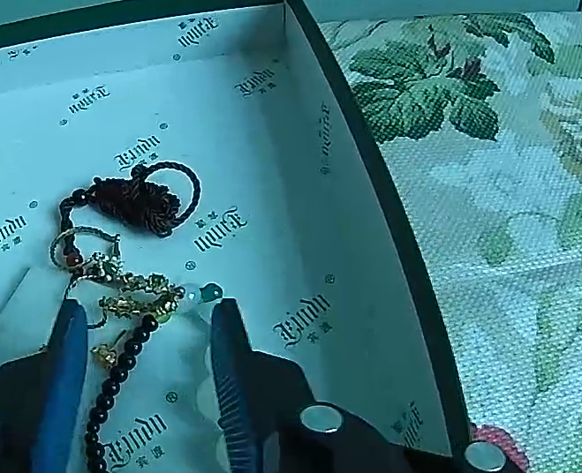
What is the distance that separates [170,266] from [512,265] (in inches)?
4.53

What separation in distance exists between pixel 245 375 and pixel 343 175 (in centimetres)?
9.6

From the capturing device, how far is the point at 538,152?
0.207 m

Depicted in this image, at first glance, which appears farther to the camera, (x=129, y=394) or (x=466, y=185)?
(x=466, y=185)

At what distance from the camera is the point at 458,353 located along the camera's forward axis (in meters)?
0.158

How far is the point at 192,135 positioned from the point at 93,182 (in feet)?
0.139

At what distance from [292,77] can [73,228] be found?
0.108 m

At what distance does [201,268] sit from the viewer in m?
0.171

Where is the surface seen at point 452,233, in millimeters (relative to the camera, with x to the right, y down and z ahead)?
(56, 0, 183)

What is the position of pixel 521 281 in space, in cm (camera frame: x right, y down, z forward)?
(7.9, 1.6, 17.3)

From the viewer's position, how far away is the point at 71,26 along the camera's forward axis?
20.3 cm

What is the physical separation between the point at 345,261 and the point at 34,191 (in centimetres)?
11.6

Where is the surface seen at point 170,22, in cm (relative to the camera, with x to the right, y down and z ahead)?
(-4.8, -9.0, 21.2)

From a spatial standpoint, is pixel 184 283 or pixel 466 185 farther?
pixel 466 185

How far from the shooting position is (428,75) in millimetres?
231

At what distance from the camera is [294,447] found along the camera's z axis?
0.270ft

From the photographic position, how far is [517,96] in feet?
0.741

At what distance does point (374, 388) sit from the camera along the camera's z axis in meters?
0.147

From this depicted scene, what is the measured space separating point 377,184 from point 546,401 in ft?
0.281

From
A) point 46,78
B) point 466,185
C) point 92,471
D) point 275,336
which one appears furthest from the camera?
point 46,78

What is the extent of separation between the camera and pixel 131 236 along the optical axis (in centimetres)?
17.6

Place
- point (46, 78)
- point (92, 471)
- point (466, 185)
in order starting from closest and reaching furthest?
point (92, 471), point (466, 185), point (46, 78)

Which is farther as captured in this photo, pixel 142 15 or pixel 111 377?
pixel 142 15
